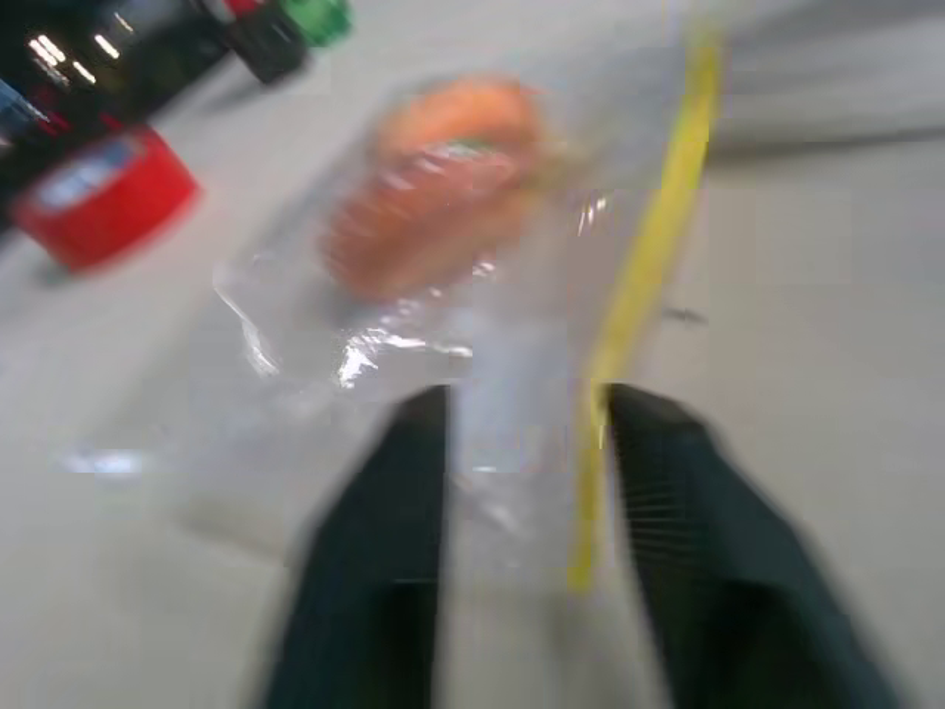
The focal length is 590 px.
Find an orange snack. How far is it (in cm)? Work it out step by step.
Pixel: (488, 110)
Endpoints: (385, 122), (538, 110)
Apparent size = √((538 − 385)² + (122 − 110)²) = 153 px
Physical size ≈ 5.8 cm
Distance from the camera = focal length × physical size / apparent size = 590 × 5.8 / 153 = 22.4 cm
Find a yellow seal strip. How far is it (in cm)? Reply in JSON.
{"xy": [641, 276], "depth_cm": 16.7}
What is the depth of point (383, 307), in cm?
20.5
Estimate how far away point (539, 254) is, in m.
0.20
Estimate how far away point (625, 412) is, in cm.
8.8
